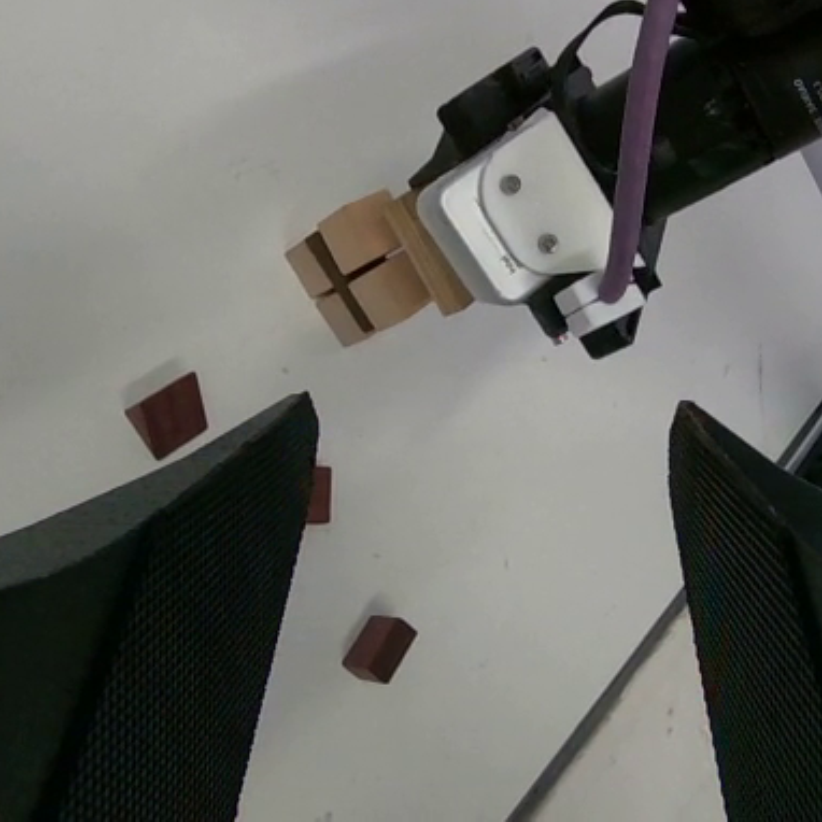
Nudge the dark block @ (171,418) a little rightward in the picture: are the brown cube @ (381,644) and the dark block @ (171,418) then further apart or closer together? closer together
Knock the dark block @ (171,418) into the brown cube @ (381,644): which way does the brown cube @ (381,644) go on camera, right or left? right
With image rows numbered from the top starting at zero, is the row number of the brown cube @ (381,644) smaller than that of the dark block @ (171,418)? no
